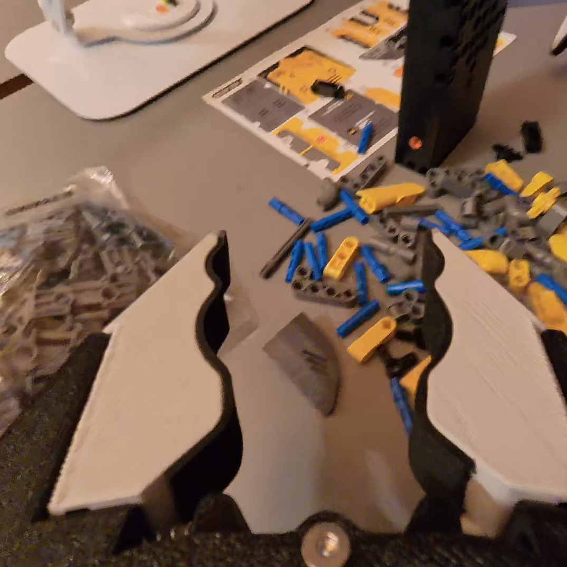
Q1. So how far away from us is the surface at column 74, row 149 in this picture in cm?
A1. 29.6 cm

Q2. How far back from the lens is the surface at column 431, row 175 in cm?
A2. 23.0 cm

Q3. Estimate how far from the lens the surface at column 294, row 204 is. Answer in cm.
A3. 24.0 cm

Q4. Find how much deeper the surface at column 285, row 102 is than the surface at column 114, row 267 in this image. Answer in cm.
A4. 9.4 cm

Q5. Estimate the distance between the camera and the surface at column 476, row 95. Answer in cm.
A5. 22.5 cm

